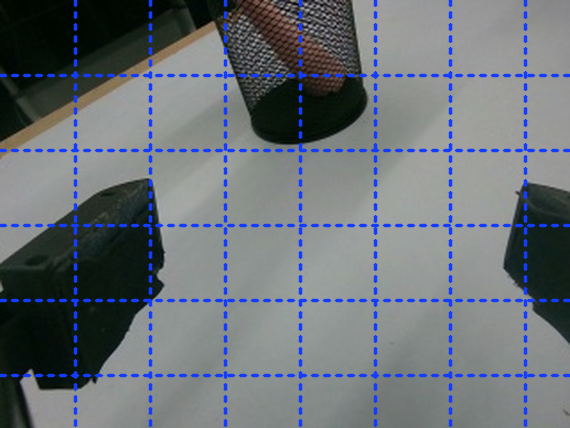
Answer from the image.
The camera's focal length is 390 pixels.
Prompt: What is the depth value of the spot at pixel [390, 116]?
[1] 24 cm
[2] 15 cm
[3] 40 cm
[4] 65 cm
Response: [1] 24 cm

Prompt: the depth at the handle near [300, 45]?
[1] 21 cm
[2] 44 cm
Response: [1] 21 cm

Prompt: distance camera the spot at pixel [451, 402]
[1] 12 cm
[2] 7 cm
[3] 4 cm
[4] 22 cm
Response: [1] 12 cm

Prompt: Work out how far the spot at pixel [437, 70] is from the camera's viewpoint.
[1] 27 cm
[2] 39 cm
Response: [1] 27 cm

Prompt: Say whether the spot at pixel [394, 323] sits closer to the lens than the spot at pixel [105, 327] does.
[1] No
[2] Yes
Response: [1] No

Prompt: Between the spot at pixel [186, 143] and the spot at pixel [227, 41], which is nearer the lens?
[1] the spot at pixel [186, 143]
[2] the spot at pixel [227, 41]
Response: [2] the spot at pixel [227, 41]

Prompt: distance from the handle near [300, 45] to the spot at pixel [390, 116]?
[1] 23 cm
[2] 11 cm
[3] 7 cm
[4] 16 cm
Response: [3] 7 cm

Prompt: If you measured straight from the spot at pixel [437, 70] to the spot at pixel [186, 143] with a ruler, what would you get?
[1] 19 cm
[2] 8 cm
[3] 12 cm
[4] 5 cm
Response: [1] 19 cm

